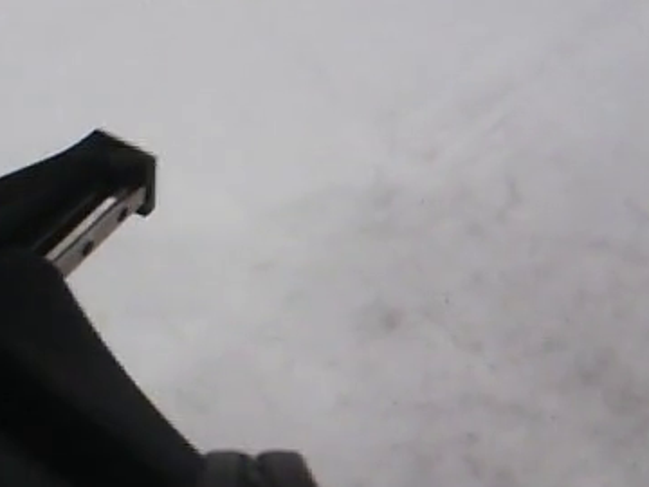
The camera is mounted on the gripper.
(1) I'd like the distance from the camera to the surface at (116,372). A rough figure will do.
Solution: 0.17 metres
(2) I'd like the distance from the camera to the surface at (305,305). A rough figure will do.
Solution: 0.43 metres
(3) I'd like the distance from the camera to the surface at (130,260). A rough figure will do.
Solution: 0.47 metres
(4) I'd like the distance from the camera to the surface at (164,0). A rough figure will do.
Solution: 0.53 metres
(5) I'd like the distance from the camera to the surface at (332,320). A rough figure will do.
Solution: 0.42 metres
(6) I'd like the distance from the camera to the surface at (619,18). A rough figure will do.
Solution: 0.44 metres
